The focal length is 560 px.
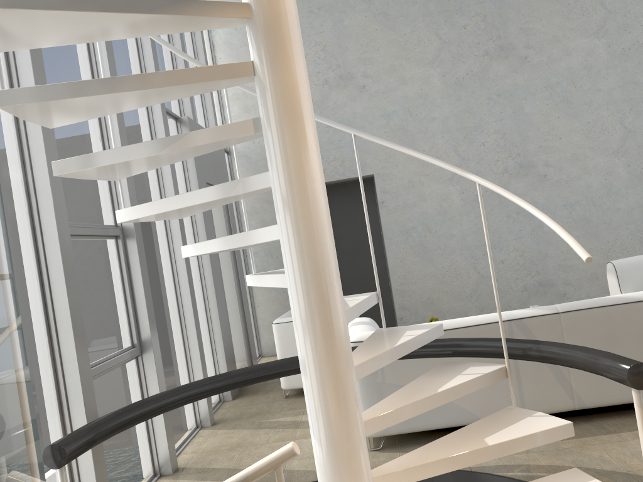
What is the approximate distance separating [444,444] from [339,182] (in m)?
5.43

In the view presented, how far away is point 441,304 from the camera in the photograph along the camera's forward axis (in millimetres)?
7044

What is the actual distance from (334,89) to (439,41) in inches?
57.1

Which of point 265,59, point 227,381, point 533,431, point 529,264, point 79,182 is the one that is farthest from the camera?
point 529,264

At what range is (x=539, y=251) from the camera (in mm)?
6957

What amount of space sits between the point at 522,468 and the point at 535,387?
1.96ft

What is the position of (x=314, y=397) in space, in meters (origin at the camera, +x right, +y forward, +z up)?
(-0.03, 1.98, -0.56)

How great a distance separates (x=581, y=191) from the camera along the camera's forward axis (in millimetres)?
6920

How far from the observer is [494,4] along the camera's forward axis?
6.99 metres

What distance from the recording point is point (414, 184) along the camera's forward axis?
707cm

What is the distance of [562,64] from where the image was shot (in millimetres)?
6933

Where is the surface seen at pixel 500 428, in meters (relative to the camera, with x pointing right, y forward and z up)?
(0.76, 2.38, -0.80)

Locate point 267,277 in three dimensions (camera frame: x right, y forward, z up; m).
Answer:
(-0.25, 2.57, -0.17)

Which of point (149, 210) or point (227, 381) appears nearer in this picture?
point (149, 210)

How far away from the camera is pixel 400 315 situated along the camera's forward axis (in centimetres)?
708

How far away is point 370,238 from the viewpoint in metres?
3.00

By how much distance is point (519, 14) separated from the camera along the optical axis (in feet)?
22.9

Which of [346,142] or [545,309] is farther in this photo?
[346,142]

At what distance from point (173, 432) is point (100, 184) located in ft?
5.98

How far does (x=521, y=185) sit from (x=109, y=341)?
5.43m

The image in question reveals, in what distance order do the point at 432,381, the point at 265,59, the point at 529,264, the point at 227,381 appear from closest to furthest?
the point at 265,59 → the point at 432,381 → the point at 227,381 → the point at 529,264

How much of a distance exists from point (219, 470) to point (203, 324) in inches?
69.5

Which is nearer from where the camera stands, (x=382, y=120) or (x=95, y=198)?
(x=95, y=198)
